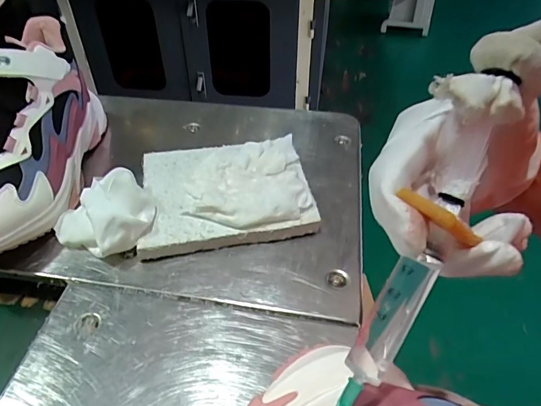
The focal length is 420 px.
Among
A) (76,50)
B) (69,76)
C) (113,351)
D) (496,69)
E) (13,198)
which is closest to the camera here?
(496,69)

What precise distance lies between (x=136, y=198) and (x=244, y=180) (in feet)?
0.332

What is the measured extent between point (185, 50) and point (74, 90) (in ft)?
3.878

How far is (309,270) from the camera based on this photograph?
352mm

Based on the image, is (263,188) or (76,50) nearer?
(263,188)

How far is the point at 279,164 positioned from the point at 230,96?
1.368 metres

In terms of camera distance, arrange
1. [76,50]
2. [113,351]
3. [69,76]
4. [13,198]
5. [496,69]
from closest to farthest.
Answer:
[496,69] < [113,351] < [13,198] < [69,76] < [76,50]

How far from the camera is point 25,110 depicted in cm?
36.4

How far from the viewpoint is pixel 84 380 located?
28.1 cm

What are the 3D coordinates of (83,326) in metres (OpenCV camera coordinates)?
(-0.140, 0.092, 0.309)

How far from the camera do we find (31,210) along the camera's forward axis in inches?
13.69

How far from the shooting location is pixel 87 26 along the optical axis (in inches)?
61.03

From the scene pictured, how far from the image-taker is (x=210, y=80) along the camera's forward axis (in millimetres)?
1614

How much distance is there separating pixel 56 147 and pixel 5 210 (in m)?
0.080

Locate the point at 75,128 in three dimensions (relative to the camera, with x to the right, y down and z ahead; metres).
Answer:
(-0.200, -0.076, 0.413)

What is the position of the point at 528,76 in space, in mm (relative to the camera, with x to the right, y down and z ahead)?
(105, -52, 173)

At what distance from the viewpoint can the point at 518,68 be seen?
6.74 inches

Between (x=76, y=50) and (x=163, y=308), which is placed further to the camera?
(x=76, y=50)

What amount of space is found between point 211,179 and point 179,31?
1.254 meters

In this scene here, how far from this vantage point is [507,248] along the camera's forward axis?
0.575ft

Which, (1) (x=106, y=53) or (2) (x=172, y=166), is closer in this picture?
(2) (x=172, y=166)

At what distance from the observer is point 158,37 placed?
1.485 metres

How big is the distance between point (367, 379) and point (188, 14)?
59.35 inches
